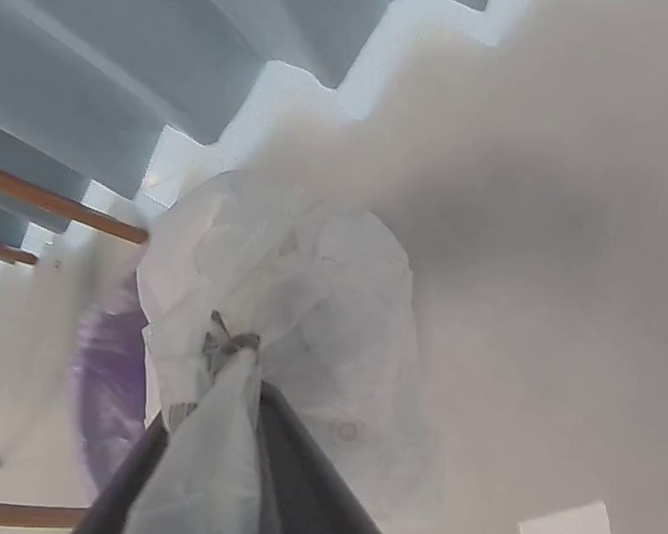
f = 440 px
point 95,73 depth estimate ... 50.8 centimeters
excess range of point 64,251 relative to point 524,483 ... 35.4 centimeters
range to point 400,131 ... 50.2 centimeters
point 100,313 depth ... 33.1 centimeters
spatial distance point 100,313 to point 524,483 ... 39.0 centimeters
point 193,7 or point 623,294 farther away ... point 193,7
